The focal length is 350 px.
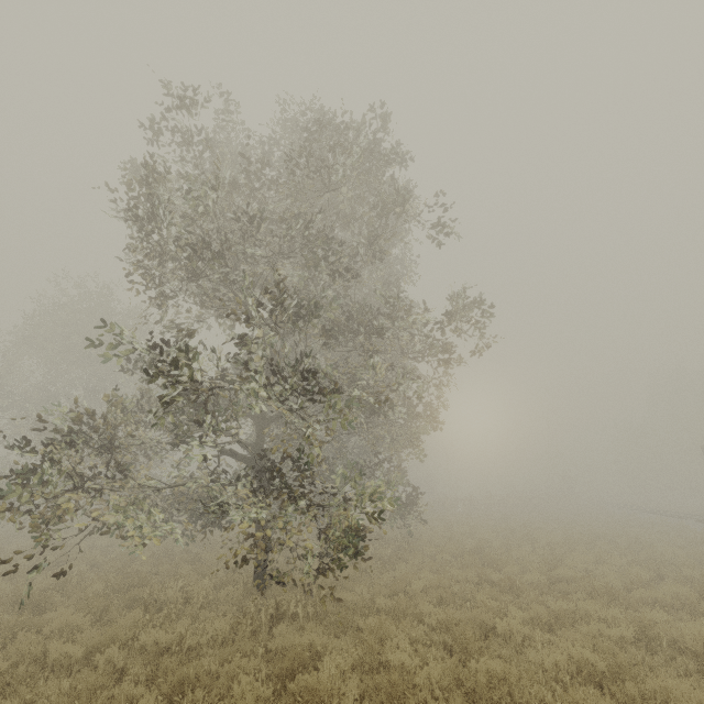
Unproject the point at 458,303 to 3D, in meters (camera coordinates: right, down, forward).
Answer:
(3.59, -1.66, 11.91)

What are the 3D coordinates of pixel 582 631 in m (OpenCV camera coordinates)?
(4.66, 5.66, 7.12)

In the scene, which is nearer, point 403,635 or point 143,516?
point 403,635

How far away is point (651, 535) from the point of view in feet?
68.0

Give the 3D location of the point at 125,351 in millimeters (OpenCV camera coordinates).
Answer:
(-3999, -10, 6227)

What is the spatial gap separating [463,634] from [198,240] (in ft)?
33.0

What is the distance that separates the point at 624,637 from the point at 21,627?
12436 mm

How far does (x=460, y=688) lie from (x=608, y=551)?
14937 mm

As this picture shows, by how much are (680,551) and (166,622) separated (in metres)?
19.4

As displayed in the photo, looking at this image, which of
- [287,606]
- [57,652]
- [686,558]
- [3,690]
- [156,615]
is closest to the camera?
[3,690]

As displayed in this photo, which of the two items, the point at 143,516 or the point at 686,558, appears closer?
the point at 143,516

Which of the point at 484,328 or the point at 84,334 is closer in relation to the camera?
the point at 484,328

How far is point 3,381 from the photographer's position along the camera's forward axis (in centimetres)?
2336

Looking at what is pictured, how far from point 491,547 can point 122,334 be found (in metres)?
17.5

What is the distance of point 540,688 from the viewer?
5.51 m

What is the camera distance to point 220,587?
1034 centimetres

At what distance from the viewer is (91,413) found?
25.1ft

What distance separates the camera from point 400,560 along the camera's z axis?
13.6 m

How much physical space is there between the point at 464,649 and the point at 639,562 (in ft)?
36.6

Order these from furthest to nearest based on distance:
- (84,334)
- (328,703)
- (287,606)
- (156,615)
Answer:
1. (84,334)
2. (287,606)
3. (156,615)
4. (328,703)

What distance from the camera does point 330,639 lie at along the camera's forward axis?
7188 mm

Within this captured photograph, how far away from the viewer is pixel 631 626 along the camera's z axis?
7.12 meters
